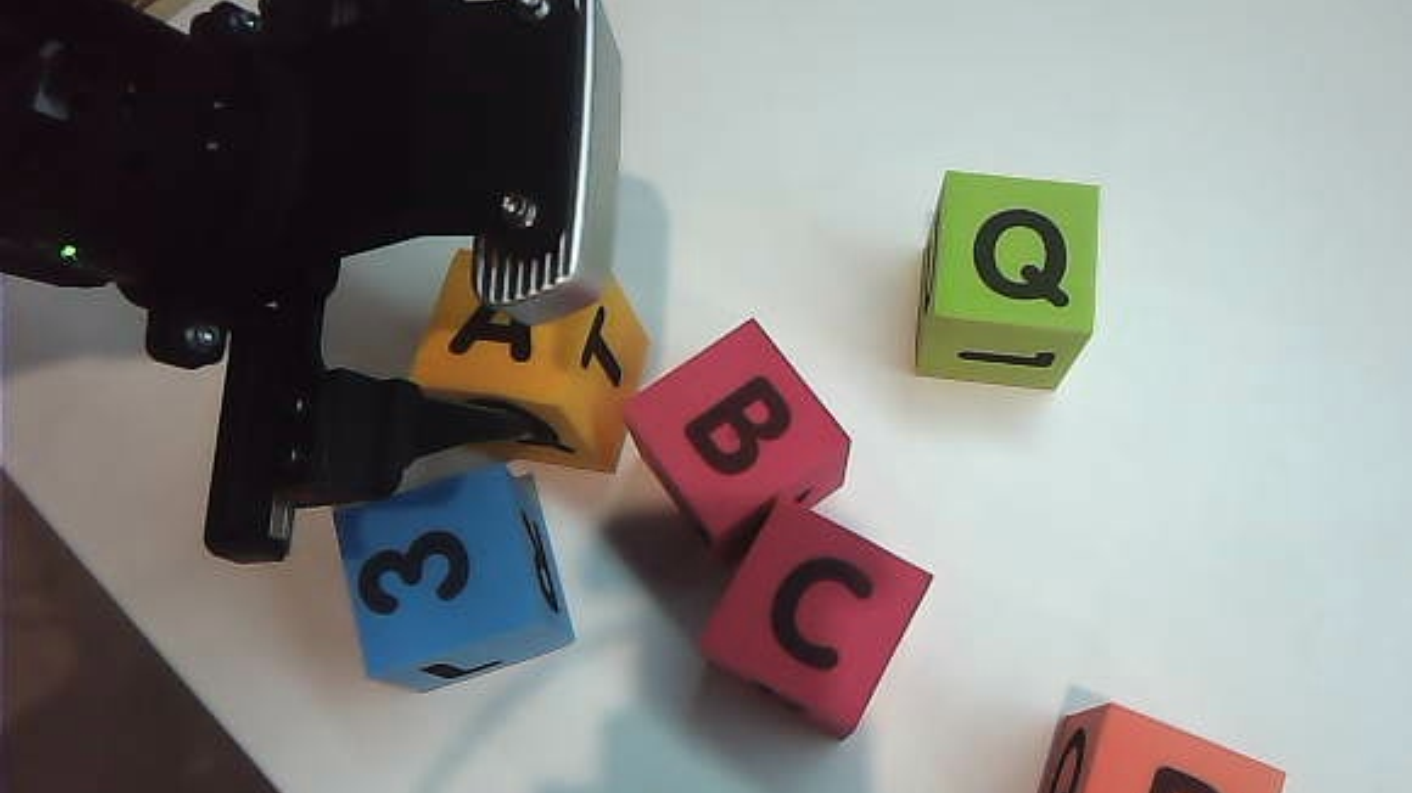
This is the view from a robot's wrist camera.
If the wrist camera were rolled a half turn about its viewing axis before the shot, which side of the lime-green cube located at <1009, 273> would the blue block located at <451, 570> appear on, left or right? Right.
Of the lime-green cube located at <1009, 273> or the blue block located at <451, 570>, which would a right-moving sweep hit last? The lime-green cube.
